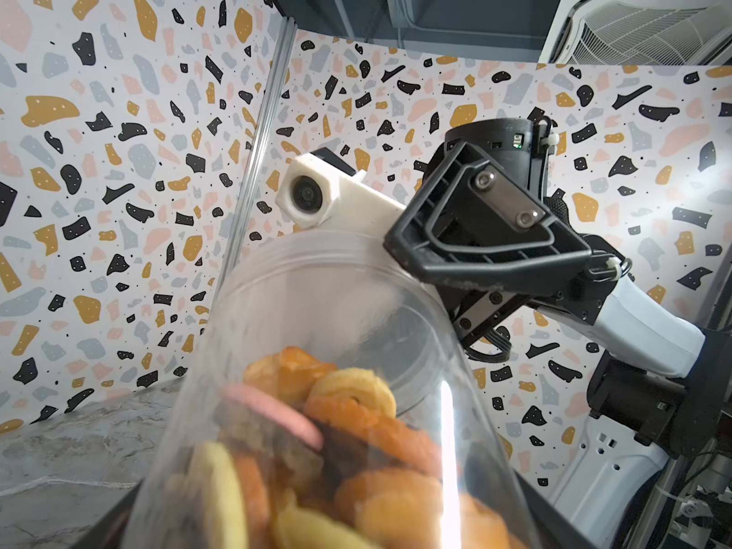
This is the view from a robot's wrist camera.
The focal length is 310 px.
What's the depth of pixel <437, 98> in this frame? About 76 centimeters.
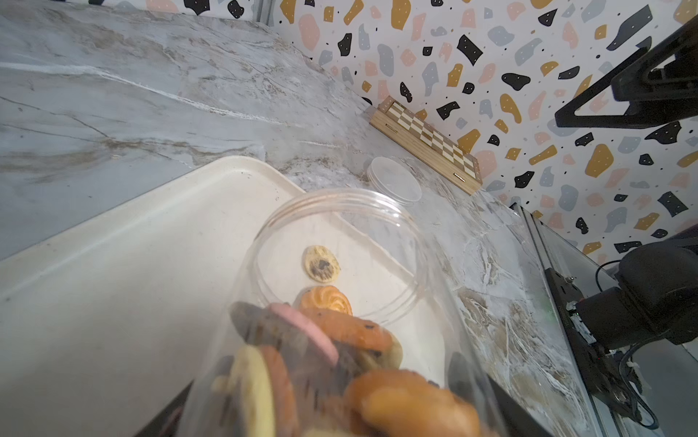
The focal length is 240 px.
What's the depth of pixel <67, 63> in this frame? About 21 centimeters.
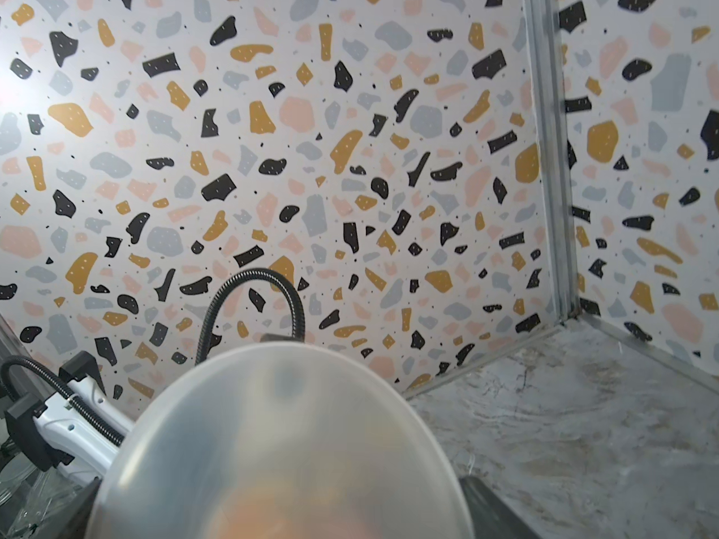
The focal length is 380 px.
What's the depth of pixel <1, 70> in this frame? About 47 centimeters.
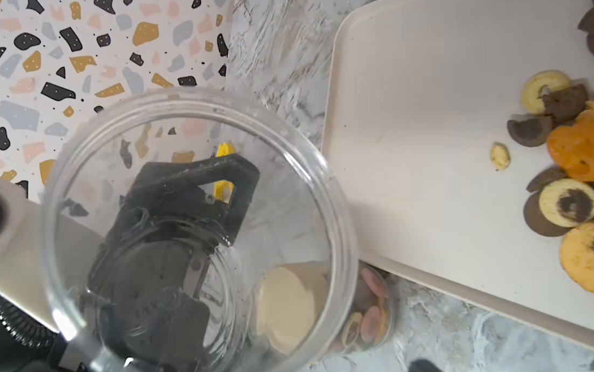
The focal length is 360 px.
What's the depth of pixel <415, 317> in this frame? About 38 centimeters.
